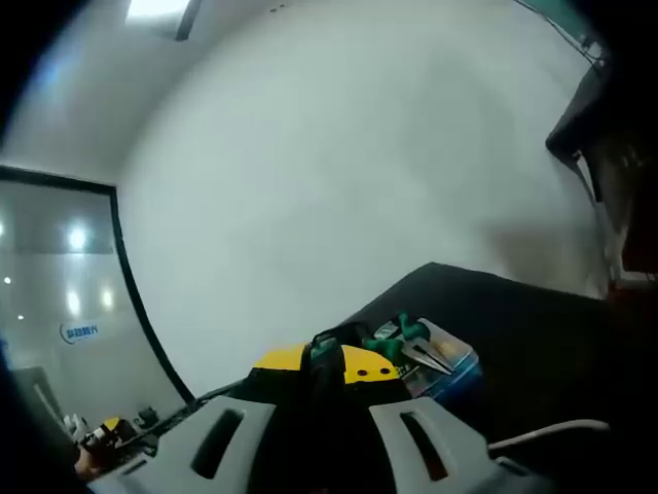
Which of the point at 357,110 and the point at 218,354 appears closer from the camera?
the point at 357,110

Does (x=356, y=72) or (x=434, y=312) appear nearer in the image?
(x=434, y=312)

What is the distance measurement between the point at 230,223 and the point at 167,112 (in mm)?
944

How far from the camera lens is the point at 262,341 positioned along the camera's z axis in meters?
0.658

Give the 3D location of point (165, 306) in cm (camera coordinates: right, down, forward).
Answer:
(-76.5, 28.0, 79.1)

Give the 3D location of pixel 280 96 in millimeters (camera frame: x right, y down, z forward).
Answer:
(-170, -548, 640)

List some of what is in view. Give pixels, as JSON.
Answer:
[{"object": "white cable", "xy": [541, 433]}]

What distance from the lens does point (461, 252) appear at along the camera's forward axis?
1.704 feet

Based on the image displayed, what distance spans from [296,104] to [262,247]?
49.9cm

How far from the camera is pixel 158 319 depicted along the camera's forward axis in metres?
0.812

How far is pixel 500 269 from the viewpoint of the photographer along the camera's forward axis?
1.596 feet

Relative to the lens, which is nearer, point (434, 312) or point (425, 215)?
point (434, 312)

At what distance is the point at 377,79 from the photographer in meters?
0.552

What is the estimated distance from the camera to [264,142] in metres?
0.653

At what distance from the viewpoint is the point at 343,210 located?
1.950 feet

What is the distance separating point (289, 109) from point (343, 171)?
0.313 meters

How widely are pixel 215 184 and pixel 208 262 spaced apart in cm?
28.9

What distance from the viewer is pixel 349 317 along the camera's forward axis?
59.1cm
